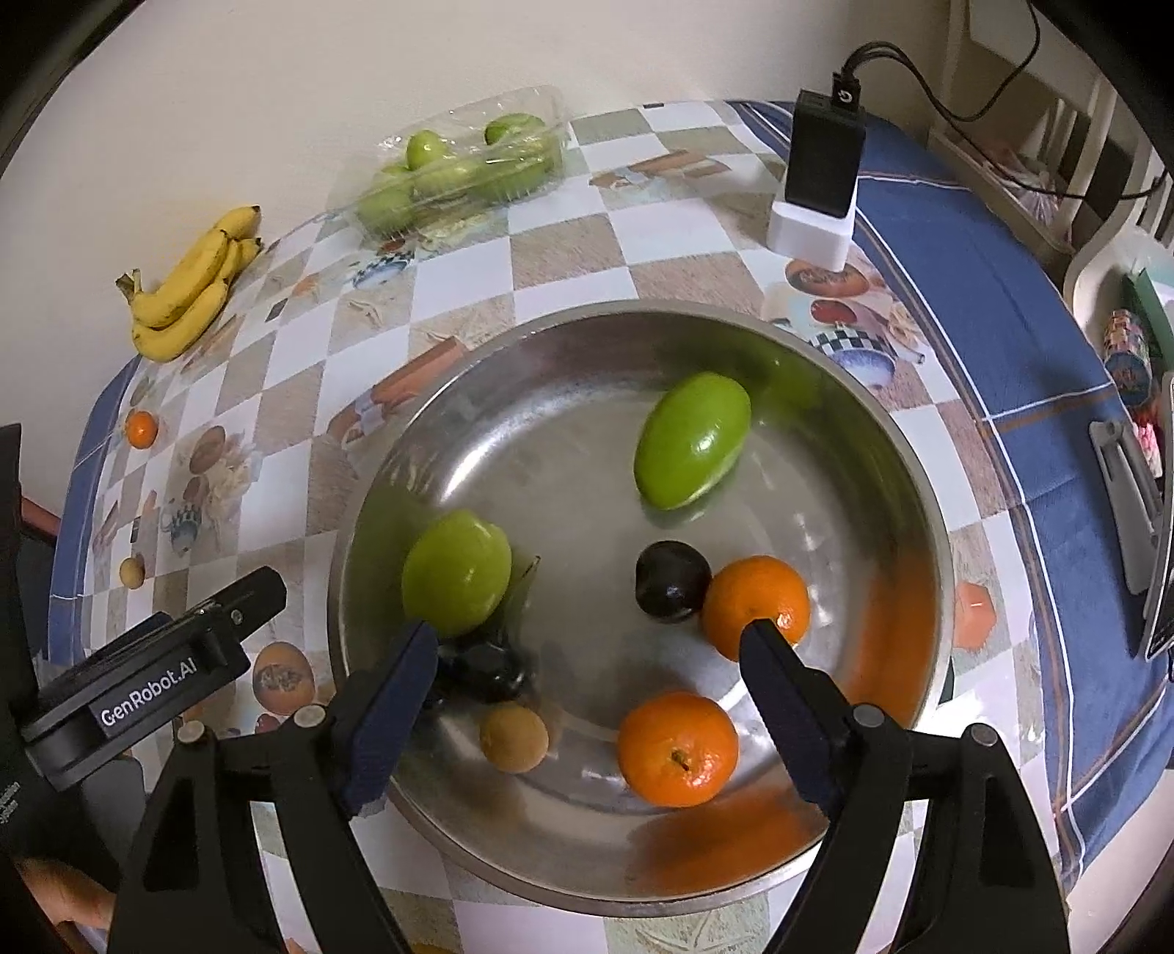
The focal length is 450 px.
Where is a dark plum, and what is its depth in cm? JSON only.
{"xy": [672, 582], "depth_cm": 14.7}
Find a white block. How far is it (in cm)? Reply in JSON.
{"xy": [808, 234], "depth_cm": 19.2}
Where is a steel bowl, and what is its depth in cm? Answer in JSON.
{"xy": [903, 470], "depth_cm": 13.4}
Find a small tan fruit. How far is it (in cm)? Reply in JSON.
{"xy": [514, 736], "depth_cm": 14.0}
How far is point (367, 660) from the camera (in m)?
0.155
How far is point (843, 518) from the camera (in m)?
0.159
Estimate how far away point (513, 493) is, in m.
0.191
